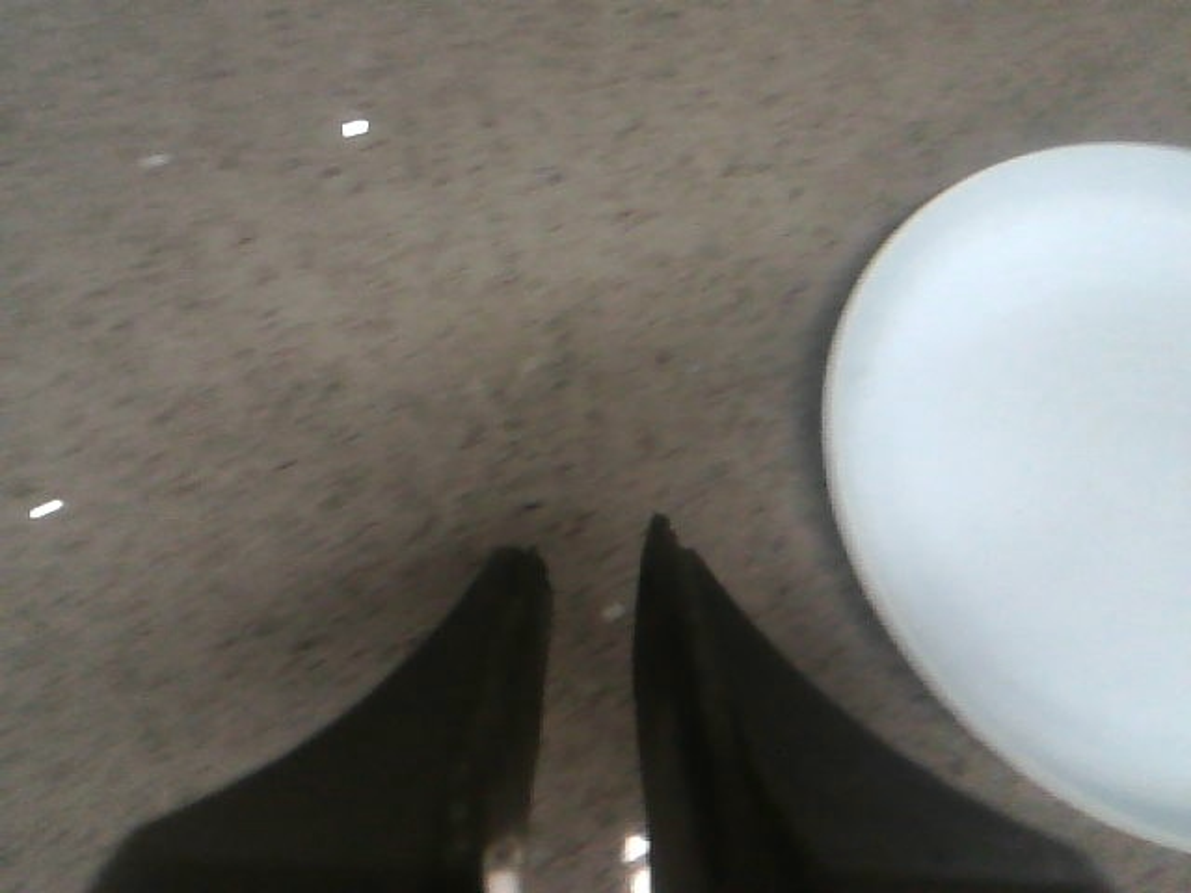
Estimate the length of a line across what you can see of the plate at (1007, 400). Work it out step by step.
True span ≈ 15.0 cm
Edge pixels: (1007, 162), (1007, 759)
Span in the image = 759 - 162 = 597 px
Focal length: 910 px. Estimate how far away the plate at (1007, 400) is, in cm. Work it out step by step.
Depth = focal length × true span / span in the image = 910 × 15.0 / 597 = 22.9 cm
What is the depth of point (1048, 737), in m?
0.210
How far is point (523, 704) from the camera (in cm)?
10.3
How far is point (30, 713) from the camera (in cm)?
22.0
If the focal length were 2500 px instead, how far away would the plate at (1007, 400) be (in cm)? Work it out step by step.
Depth = focal length × true span / span in the image = 2500 × 15.0 / 597 = 62.8 cm
